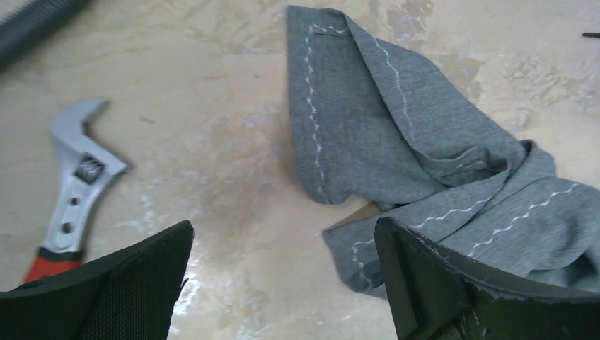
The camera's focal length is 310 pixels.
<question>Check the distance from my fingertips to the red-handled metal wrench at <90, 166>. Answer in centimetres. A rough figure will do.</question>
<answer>Estimated at 19 cm.</answer>
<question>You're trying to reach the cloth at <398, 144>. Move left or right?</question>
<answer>Pretty sure it's right.</answer>
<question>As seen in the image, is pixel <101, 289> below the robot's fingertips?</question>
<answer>Yes.</answer>
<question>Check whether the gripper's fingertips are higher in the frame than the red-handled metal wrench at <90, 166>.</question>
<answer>No.</answer>
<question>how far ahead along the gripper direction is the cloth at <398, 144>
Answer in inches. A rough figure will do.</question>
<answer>About 5 in.</answer>
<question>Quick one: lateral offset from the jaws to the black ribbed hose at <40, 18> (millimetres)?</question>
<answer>It's 201 mm left.</answer>
